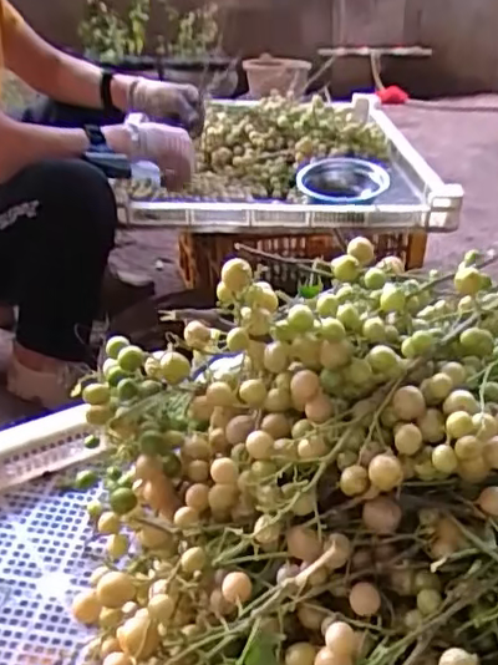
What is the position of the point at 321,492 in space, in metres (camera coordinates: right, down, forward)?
(0.044, 0.096, 0.416)

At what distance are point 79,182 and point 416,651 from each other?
97.2cm

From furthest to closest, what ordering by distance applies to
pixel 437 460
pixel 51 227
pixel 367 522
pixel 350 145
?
pixel 350 145 > pixel 51 227 > pixel 367 522 > pixel 437 460

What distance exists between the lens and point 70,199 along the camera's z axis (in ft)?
3.954

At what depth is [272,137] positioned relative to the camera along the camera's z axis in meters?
1.432

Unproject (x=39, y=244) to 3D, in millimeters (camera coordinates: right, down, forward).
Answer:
(-373, -154, 1320)

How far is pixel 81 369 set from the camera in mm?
1308

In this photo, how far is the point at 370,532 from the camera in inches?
15.67

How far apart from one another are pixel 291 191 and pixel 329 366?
3.151 feet

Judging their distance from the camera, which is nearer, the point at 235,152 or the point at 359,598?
the point at 359,598

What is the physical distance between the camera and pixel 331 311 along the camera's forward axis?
399mm

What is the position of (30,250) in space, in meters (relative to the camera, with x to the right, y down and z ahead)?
(-0.393, -0.144, 1.336)

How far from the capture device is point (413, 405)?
38.0 centimetres

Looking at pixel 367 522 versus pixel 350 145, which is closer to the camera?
pixel 367 522

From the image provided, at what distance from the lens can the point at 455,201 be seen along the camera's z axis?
1.160 m

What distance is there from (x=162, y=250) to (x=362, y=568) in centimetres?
183.5

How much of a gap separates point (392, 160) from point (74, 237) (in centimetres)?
66.2

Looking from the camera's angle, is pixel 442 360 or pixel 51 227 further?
pixel 51 227

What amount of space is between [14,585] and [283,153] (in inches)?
42.18

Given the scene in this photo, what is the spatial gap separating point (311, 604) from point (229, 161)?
1.213 metres

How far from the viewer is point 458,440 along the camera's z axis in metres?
0.354

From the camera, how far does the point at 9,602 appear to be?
0.495 meters

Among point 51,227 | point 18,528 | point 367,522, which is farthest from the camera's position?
point 51,227
